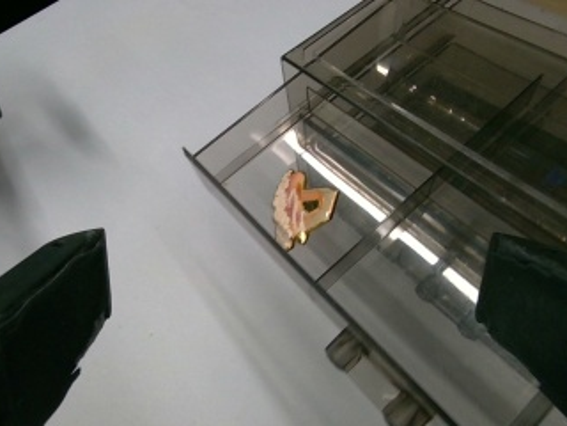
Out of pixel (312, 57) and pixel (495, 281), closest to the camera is pixel (495, 281).
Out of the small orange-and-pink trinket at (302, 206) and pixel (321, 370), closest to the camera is the small orange-and-pink trinket at (302, 206).
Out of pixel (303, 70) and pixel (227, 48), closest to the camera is pixel (303, 70).
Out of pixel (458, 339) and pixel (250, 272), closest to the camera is pixel (458, 339).
